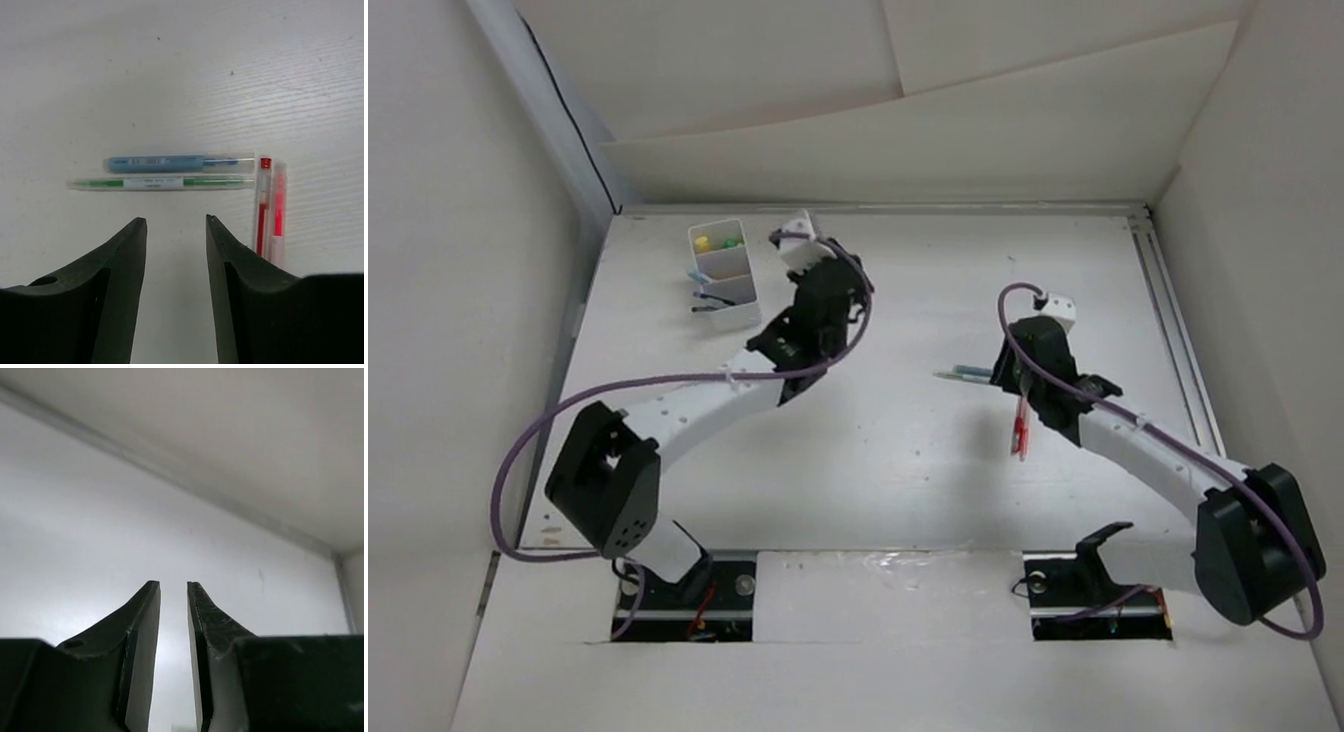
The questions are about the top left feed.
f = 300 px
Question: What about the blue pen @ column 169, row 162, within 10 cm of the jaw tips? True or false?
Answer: true

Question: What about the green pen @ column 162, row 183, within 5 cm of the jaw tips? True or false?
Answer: false

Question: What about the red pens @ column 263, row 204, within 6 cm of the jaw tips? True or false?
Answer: false

